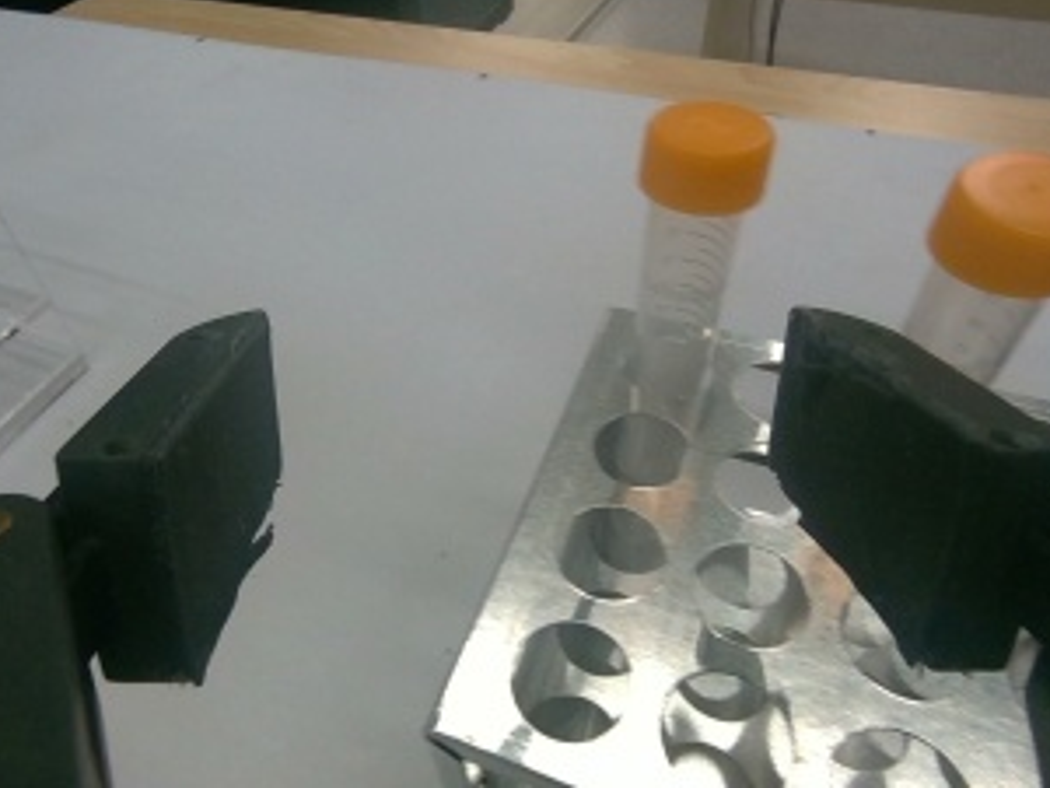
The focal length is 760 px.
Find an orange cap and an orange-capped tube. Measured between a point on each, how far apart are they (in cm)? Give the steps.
Orange cap: at (705, 148), depth ≈ 12.0 cm
Orange-capped tube: at (1030, 208), depth ≈ 10.3 cm
Difference in the image plane ≈ 4.1 cm
Depth difference = 12.0 − 10.3 = 1.7 cm
Distance = √(difference in the image plane² + depth difference²) = √(4.1² + 1.7²) = 4.4 cm
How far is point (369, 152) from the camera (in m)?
0.376
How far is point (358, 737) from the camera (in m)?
0.182
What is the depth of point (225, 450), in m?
0.082
